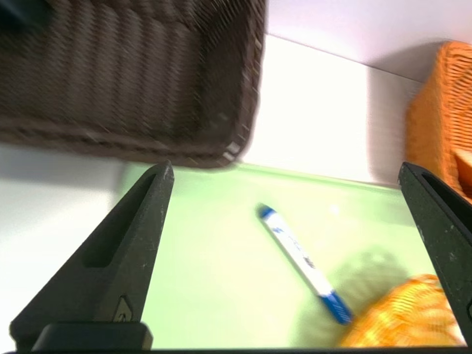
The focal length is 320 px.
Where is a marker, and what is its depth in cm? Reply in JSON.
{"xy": [322, 288], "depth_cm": 32.5}
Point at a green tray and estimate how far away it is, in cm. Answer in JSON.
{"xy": [230, 298], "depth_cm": 30.7}
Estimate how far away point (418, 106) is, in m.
0.396
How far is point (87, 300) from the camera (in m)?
0.065
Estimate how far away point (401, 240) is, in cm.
38.7
